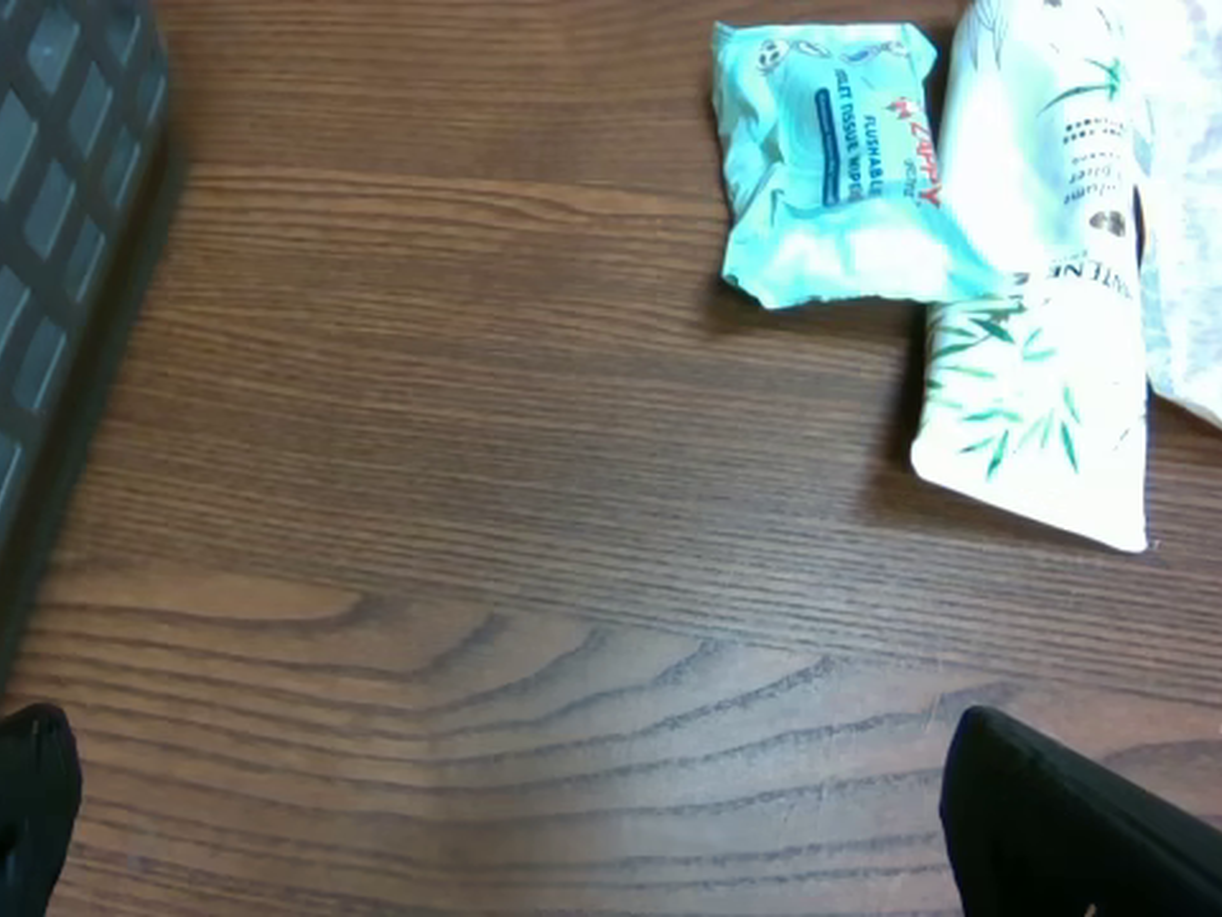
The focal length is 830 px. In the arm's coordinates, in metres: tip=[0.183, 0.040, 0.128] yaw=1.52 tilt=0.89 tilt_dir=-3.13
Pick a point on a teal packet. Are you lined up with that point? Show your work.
Teal packet: pixel (841, 227)
Spot straight below the gripper: (534, 802)
Error right in the image ≈ 0.096 m
Error up in the image ≈ 0.159 m
Image right, in the arm's axes = (cos(yaw), sin(yaw)) = (cos(1.52), sin(1.52)) = (0.051, 0.999)
Image up, in the arm's axes = (-sin(yaw), cos(yaw)) = (-0.999, 0.051)
Move = error right × image right + error up × image up = 0.096 × (0.051, 0.999) + 0.159 × (-0.999, 0.051) = (-0.154, 0.104) m
Goal = tip + move = (0.183, 0.040) + (-0.154, 0.104) = (0.029, 0.144) m
Length of the move = √((-0.154)² + 0.104²) = 0.186 m
Lined up (within 0.02 m)? 0.186 ≥ 0.02, so no
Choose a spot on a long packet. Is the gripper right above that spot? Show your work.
Long packet: pixel (1029, 441)
Spot straight below the gripper: (534, 802)
Error right in the image ≈ 0.138 m
Error up in the image ≈ 0.089 m
Image right, in the arm's axes = (cos(yaw), sin(yaw)) = (cos(1.52), sin(1.52)) = (0.051, 0.999)
Image up, in the arm's axes = (-sin(yaw), cos(yaw)) = (-0.999, 0.051)
Move = error right × image right + error up × image up = 0.138 × (0.051, 0.999) + 0.089 × (-0.999, 0.051) = (-0.082, 0.142) m
Goal = tip + move = (0.183, 0.040) + (-0.082, 0.142) = (0.101, 0.182) m
Length of the move = √((-0.082)² + 0.142²) = 0.164 m
Lined up (within 0.02 m)? 0.164 ≥ 0.02, so no
